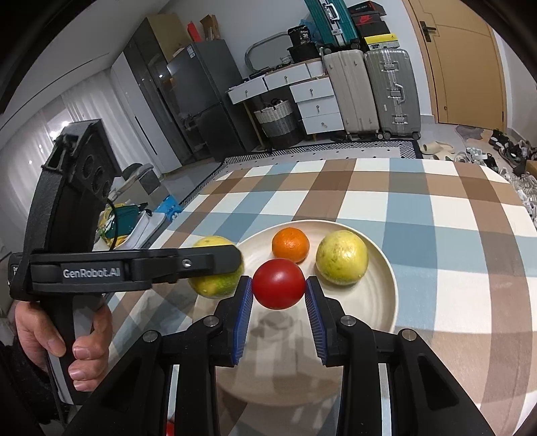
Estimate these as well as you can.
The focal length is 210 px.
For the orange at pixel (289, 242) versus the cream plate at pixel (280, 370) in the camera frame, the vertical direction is up.
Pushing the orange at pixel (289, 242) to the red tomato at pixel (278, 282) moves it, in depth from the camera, closer
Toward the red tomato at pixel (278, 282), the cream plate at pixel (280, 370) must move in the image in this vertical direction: up.
